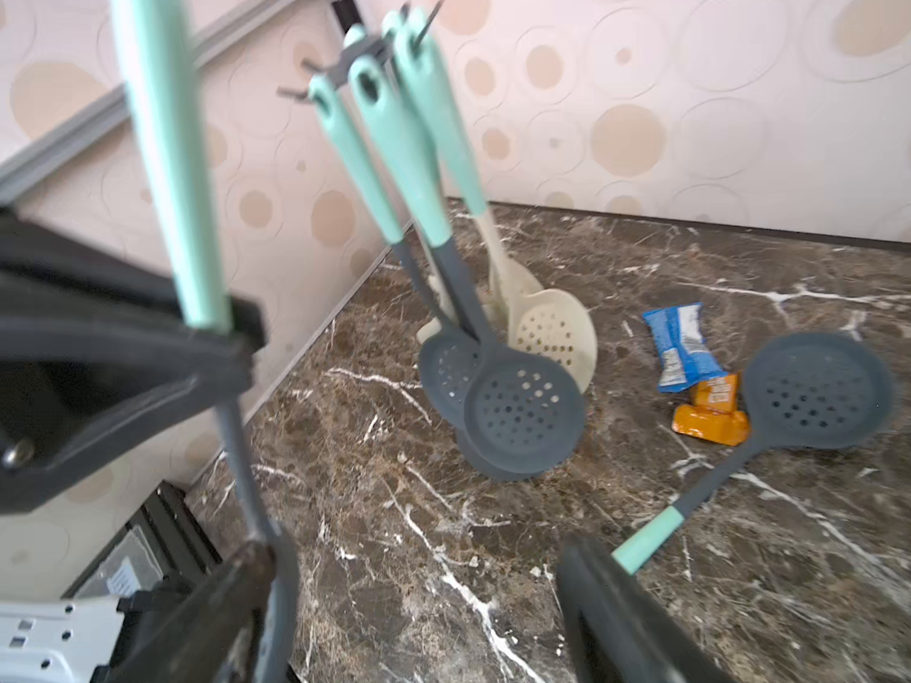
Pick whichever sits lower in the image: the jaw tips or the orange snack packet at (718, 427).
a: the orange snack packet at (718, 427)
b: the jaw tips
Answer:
b
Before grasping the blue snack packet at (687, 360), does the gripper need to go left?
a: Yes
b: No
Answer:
b
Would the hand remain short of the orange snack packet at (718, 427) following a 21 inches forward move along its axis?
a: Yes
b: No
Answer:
b
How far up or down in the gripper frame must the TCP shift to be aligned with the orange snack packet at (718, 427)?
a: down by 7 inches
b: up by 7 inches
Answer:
a
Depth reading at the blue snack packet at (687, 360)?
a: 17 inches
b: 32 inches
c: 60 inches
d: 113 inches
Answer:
a
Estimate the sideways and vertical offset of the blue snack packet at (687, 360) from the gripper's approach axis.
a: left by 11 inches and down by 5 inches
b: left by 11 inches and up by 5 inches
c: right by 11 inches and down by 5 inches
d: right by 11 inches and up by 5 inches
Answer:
c
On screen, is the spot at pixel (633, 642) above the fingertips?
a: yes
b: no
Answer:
b
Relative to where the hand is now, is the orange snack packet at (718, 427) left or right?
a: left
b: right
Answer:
b
